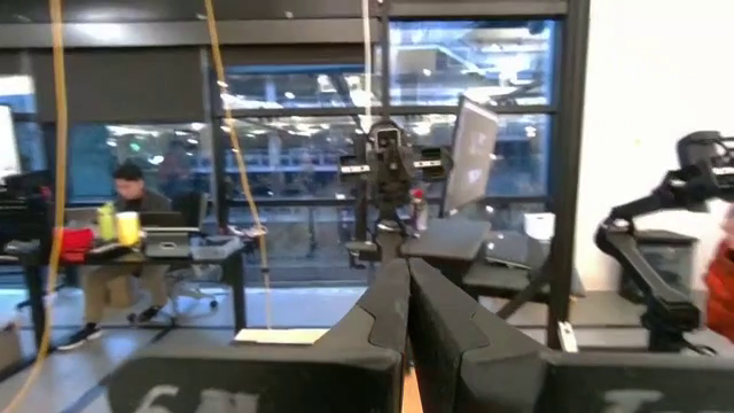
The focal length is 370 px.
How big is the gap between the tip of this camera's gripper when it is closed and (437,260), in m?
1.12

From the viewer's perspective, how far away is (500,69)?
3079 millimetres

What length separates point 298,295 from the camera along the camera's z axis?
3369 mm

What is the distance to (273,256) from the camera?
135.64 inches

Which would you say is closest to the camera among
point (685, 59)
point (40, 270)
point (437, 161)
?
point (437, 161)

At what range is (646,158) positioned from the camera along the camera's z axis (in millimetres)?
2811

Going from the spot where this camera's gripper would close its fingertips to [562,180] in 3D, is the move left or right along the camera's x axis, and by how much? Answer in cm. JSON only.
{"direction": "right", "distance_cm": 36.6}

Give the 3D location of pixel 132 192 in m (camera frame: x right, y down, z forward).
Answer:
(-1.668, -0.127, 2.584)

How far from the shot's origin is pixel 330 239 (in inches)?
133.48

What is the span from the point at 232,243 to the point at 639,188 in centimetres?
301.3

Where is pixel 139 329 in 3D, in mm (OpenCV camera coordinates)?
(-1742, 901, 2775)

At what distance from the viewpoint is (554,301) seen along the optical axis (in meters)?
0.76

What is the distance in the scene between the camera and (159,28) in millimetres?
2803

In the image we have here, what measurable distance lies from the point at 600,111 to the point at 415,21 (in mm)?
1581

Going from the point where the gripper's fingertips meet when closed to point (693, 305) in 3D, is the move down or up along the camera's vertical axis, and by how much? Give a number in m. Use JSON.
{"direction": "down", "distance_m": 0.168}

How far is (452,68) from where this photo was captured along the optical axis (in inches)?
120.73

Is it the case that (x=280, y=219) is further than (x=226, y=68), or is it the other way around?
(x=280, y=219)

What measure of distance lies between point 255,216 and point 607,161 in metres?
2.92

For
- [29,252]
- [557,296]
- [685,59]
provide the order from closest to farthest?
[557,296]
[29,252]
[685,59]

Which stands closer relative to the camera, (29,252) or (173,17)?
(29,252)

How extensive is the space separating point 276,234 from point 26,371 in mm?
1862

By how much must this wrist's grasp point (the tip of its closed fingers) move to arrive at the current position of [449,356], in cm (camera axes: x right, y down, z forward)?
(0.4, 0.7, -4.4)

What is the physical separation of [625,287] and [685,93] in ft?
5.17

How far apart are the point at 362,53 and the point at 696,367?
3.21 meters

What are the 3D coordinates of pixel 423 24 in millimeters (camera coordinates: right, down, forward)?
(431, -1497, 2980)

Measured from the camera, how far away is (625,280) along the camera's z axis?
3092 millimetres

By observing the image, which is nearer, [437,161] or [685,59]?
[437,161]
